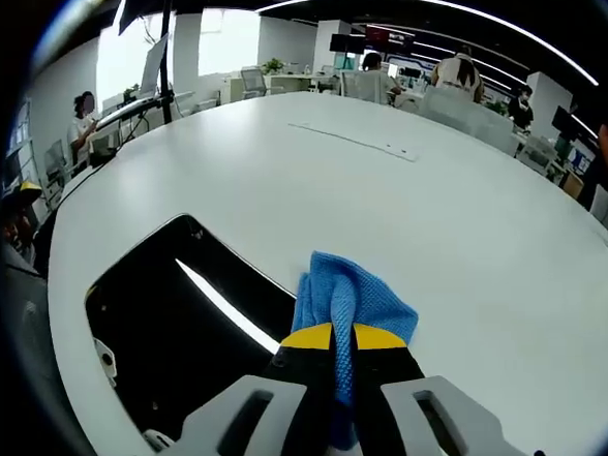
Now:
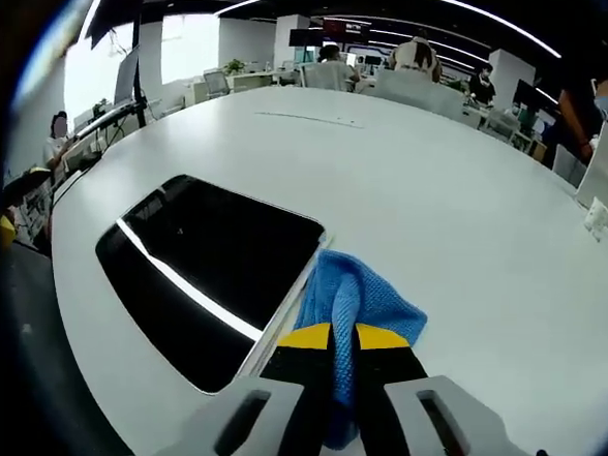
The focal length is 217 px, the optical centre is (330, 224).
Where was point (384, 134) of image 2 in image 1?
[438, 172]
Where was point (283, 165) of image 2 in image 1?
[319, 218]
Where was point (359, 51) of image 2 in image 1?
[399, 62]
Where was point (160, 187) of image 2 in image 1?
[159, 226]
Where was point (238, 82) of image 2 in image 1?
[275, 82]
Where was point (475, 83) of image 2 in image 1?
[514, 106]
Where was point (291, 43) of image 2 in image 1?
[331, 48]
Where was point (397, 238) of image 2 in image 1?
[456, 356]
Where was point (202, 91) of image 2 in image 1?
[238, 87]
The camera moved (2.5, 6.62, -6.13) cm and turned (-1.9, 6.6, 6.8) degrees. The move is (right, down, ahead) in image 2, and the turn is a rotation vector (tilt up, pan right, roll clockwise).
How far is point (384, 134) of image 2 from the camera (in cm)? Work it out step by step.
In image 1: (438, 172)
Lens distortion: too large to triangulate
Depth: about 41.6 cm
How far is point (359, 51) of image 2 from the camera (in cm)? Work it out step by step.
In image 1: (399, 62)
Lens distortion: too large to triangulate
Depth: about 448.3 cm
